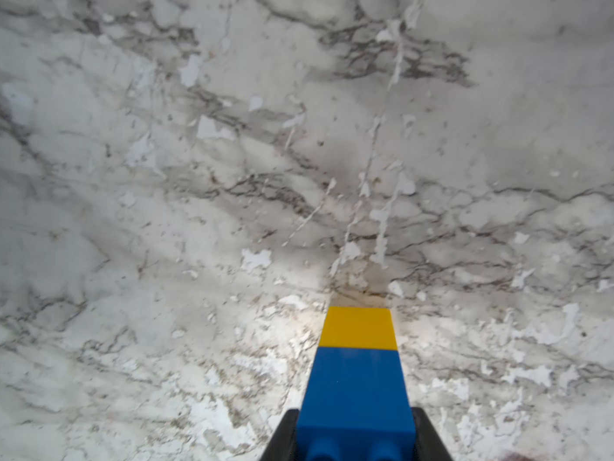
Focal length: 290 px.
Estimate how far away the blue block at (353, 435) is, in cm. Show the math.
Physical size ≈ 3.1 cm
Edge pixels: (296, 435), (415, 435)
Apparent size = 415 − 296 = 119 px
Distance = focal length × physical size ÷ apparent size = 290 × 3.1 ÷ 119 = 7.6 cm
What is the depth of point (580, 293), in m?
0.151
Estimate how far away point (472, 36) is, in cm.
12.8
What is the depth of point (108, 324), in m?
0.157
